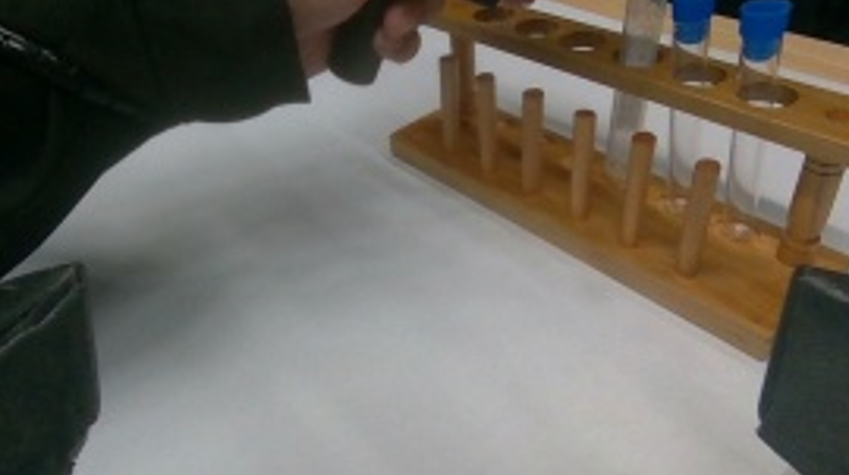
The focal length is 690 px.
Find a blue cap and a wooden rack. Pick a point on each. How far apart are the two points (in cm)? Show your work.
Blue cap: at (762, 14), depth ≈ 25.3 cm
Wooden rack: at (526, 168), depth ≈ 35.2 cm
Offset in the image plane ≈ 7.8 cm
Depth offset = 35.2 − 25.3 = 9.9 cm
Straight-line distance = √(offset in the image plane² + depth offset²) = √(7.8² + 9.9²) = 12.6 cm
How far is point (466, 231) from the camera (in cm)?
37.1
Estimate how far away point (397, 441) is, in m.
0.273
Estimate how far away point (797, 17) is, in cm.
145.4
